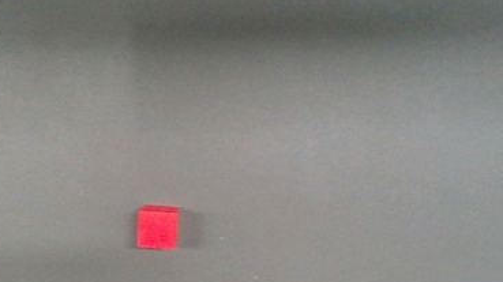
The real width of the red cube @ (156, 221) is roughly 4 cm.
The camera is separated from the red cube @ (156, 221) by 51 cm.
